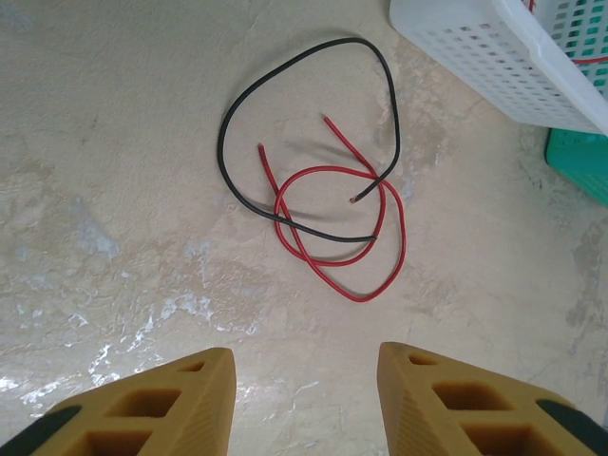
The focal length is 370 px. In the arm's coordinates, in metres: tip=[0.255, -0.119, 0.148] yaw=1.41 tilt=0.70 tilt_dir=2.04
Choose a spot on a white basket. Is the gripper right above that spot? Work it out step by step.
White basket: pixel (497, 47)
Going straight down, the gripper lands at: (167, 272)
Gap right in the image ≈ 0.178 m
Gap up in the image ≈ 0.135 m
Image right, in the arm's axes = (cos(yaw), sin(yaw)) = (cos(1.41), sin(1.41)) = (0.160, 0.987)
Image up, in the arm's axes = (-sin(yaw), cos(yaw)) = (-0.987, 0.160)
Move = gap right · image right + gap up · image up = 0.178 · (0.160, 0.987) + 0.135 · (-0.987, 0.160) = (-0.105, 0.197) m
Goal = tip + move = (0.255, -0.119) + (-0.105, 0.197) = (0.150, 0.078) m
Length of the move = √((-0.105)² + 0.197²) = 0.223 m
Lined up (within 0.02 m)? 0.223 ≥ 0.02, so no
